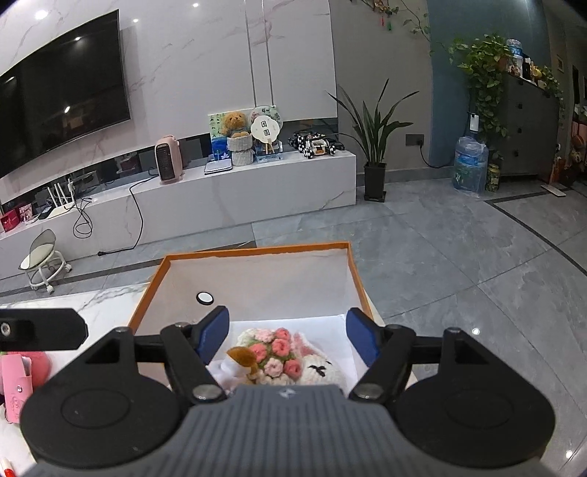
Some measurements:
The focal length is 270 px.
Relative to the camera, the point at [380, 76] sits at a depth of 1457 mm.
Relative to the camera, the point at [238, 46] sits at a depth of 1215 mm.
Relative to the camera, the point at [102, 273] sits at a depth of 1209 mm.
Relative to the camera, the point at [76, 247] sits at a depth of 1302 mm.
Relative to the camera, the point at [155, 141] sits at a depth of 1390 mm.
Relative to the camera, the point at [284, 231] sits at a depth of 1399 mm.
